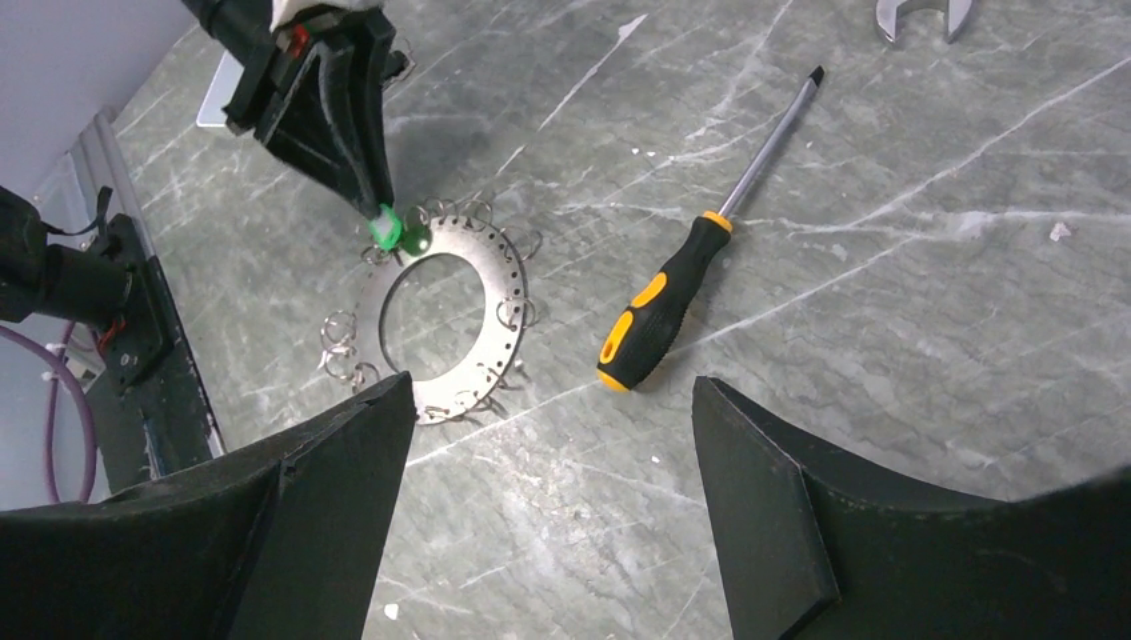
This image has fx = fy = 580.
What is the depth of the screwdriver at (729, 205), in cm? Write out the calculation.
True size ≈ 20.2 cm
Endpoints: (608, 386), (821, 68)
Size in the image = √((821 - 608)² + (386 - 68)²) = 383 px
Depth = focal length × true size / size in the image = 580 × 20.2 / 383 = 30.6 cm
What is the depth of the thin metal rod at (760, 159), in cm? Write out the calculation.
True size ≈ 9.5 cm
Endpoints: (723, 216), (822, 68)
Size in the image = √((822 - 723)² + (216 - 68)²) = 178 px
Depth = focal length × true size / size in the image = 580 × 9.5 / 178 = 31.0 cm
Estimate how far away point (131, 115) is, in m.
0.653
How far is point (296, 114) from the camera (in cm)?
34.8
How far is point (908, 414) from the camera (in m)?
0.250
